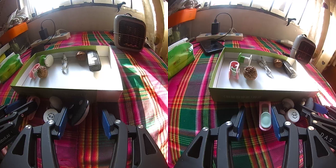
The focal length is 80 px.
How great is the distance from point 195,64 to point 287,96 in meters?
0.241

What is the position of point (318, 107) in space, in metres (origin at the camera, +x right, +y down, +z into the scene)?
(0.158, 0.055, 0.134)

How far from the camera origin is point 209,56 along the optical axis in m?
0.215

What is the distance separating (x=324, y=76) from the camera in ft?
2.377

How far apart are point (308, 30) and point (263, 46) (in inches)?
17.31

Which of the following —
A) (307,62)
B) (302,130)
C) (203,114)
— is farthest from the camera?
(307,62)

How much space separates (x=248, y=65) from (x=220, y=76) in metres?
0.071

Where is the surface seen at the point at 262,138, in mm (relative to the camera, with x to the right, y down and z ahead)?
(14, 82, 100)

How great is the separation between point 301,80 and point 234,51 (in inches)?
8.74

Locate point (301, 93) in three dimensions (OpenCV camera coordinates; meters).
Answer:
(0.100, 0.018, 0.137)

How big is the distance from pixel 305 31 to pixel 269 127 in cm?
81.3

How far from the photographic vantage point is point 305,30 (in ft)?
1.580

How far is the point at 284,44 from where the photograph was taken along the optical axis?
471 mm

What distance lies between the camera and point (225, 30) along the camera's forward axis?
1.409 ft

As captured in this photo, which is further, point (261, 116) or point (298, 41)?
point (298, 41)

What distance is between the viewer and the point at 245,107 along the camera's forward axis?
13.1 cm

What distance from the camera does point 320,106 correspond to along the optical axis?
0.130 m

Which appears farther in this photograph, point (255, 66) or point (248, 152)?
point (255, 66)

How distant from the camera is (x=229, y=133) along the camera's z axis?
2.61 inches

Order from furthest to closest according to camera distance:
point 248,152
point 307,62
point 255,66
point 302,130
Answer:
point 307,62
point 255,66
point 248,152
point 302,130

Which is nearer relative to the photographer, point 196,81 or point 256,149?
point 256,149

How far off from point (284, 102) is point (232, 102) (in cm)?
9.1

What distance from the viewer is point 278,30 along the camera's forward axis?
48.5 cm
